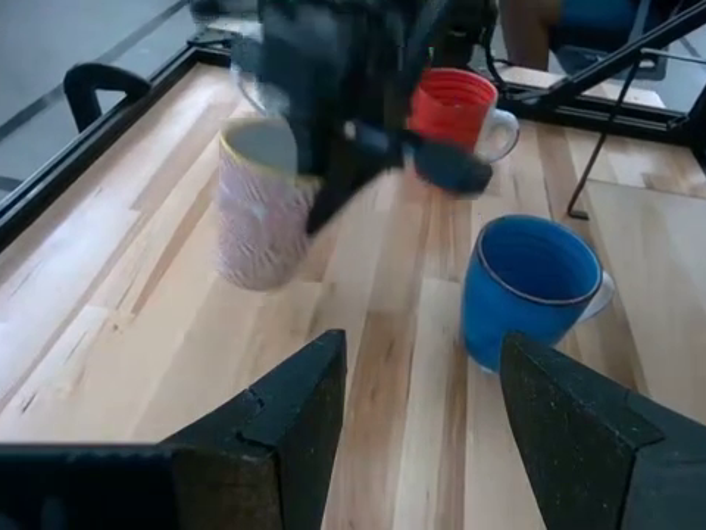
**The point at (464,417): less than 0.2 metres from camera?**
nope

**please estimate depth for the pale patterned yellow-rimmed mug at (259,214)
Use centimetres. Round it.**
32 centimetres

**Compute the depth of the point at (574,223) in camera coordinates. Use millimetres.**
512 millimetres

